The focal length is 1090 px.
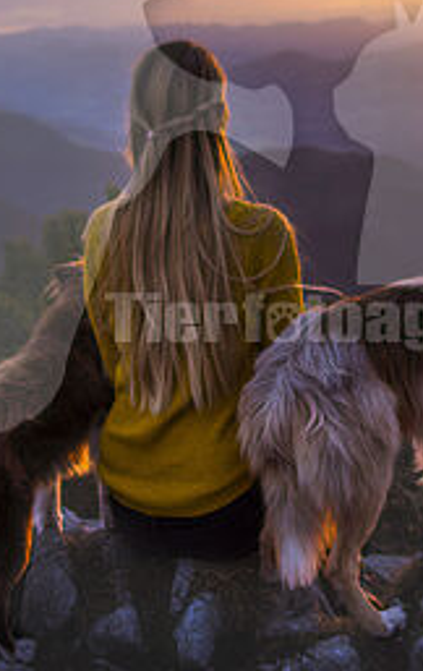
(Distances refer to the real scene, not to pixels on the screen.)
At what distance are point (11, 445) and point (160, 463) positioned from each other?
544mm

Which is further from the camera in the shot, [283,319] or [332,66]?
[332,66]

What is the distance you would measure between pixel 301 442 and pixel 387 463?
44 cm

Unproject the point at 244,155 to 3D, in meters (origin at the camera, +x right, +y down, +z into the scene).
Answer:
(0.16, -0.91, 5.47)

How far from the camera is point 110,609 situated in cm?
450

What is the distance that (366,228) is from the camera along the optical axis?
5.92 metres

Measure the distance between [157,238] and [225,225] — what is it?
24cm

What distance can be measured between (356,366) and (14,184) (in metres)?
3.49

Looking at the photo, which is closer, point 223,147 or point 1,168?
point 223,147

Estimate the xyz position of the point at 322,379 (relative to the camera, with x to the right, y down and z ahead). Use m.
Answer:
(0.40, 0.15, 3.94)

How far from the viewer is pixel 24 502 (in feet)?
13.8

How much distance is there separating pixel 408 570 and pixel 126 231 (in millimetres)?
1922

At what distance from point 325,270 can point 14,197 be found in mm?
2249

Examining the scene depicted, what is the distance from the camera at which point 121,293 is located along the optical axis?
4.00 meters

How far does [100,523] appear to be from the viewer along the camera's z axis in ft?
16.3

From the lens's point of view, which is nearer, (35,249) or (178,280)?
(178,280)

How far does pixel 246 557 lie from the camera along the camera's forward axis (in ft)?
14.4

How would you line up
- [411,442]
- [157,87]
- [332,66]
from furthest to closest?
[332,66]
[411,442]
[157,87]

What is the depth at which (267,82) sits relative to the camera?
5.49 meters

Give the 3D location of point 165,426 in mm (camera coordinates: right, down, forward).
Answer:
(-163, 326, 4129)

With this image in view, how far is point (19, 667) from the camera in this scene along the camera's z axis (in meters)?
4.32

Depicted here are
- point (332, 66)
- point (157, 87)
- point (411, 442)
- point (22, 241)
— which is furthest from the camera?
point (22, 241)

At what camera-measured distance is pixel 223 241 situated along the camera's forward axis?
3.87 m
